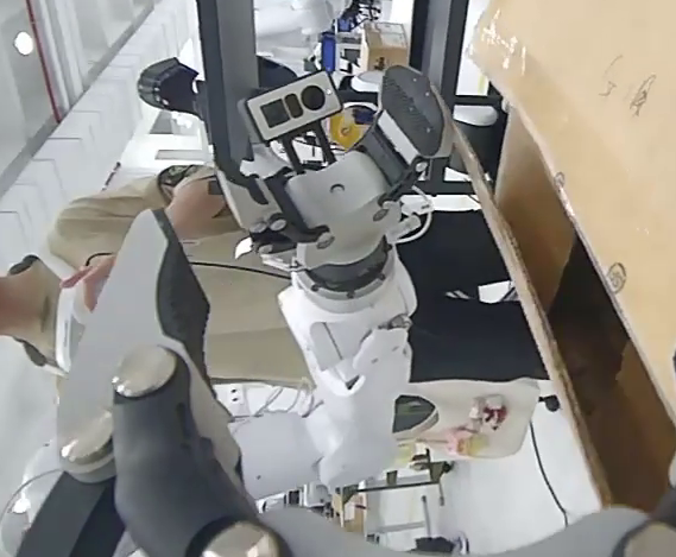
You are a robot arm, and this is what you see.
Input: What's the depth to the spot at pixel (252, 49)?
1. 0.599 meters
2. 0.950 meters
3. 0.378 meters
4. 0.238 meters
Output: 2
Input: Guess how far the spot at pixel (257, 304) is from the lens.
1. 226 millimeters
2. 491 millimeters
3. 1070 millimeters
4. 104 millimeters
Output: 3
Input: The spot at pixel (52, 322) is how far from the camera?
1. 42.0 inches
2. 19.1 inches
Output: 1
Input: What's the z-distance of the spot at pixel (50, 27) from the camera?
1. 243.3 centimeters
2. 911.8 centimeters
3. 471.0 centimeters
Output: 3
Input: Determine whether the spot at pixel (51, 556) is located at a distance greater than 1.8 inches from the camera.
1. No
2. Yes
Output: 2
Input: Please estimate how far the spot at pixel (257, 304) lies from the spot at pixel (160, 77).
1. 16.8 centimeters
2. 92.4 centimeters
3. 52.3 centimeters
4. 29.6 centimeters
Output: 2
